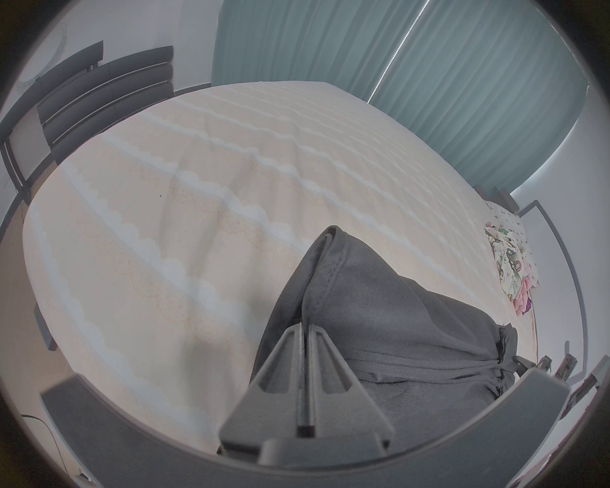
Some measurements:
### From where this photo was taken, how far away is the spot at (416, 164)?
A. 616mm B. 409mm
B. 409mm

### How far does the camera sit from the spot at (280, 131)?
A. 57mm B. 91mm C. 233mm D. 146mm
C. 233mm

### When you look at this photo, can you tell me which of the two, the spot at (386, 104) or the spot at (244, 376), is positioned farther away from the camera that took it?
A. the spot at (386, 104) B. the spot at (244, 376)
A. the spot at (386, 104)

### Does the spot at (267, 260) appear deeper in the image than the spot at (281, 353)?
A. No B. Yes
B. Yes

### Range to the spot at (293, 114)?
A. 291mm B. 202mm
A. 291mm

